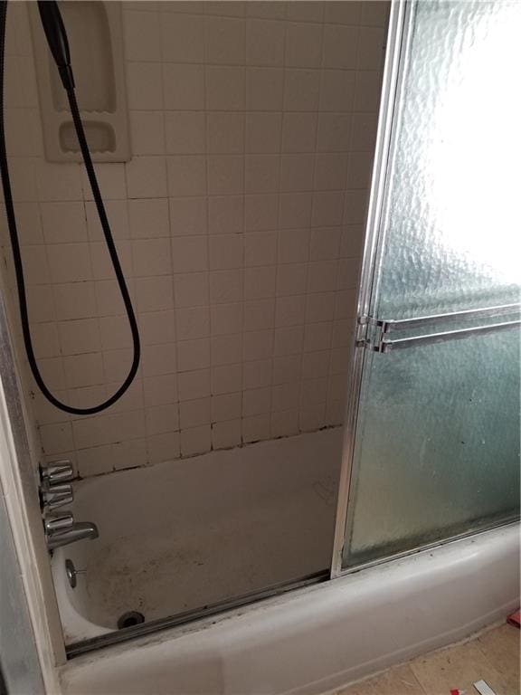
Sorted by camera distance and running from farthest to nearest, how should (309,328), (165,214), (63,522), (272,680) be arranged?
(309,328), (165,214), (272,680), (63,522)

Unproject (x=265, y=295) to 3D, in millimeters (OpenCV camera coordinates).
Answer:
(16, -167, 1703)

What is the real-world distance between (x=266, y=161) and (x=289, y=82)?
0.22m

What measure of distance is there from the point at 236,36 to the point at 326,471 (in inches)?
57.2

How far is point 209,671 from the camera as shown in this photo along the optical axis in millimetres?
1174

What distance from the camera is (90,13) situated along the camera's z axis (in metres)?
1.26

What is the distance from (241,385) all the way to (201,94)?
2.95 feet

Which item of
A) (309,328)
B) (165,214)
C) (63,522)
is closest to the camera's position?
(63,522)

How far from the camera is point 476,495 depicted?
145cm

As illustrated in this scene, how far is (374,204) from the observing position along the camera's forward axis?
0.97 meters

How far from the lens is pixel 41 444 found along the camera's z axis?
1.57 m

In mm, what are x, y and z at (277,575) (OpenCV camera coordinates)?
(52, 715, 1657)

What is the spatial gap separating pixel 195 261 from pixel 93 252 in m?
0.29

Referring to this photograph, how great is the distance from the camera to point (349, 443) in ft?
3.88

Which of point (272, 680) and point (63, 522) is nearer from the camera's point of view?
point (63, 522)

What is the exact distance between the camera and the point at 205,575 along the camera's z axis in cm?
165

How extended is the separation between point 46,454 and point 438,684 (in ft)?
4.11

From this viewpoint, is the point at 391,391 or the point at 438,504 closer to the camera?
the point at 391,391

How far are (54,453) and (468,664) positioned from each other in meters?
1.31

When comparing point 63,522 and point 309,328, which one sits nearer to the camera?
point 63,522

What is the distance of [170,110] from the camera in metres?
1.39

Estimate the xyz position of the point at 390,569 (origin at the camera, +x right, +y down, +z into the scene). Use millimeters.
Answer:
(329, 563, 1342)

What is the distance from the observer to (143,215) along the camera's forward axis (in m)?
1.46
